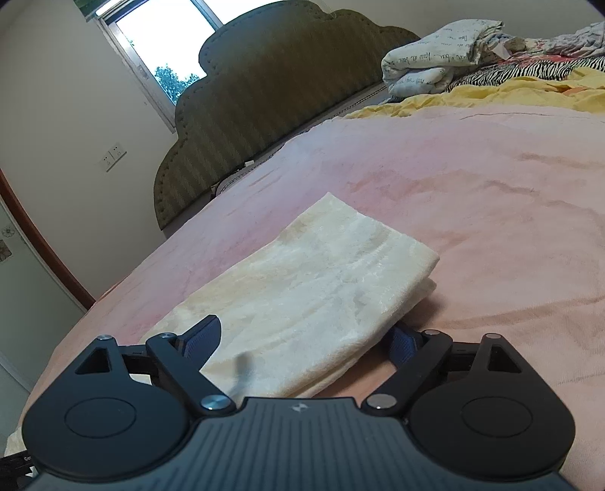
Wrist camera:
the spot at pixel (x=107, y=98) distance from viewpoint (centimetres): 121.0
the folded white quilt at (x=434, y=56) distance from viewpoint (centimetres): 56.4
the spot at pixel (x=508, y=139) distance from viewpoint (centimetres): 19.8
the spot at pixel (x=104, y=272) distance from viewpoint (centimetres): 154.2
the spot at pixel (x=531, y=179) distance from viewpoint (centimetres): 14.8
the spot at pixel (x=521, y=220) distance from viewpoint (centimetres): 13.2
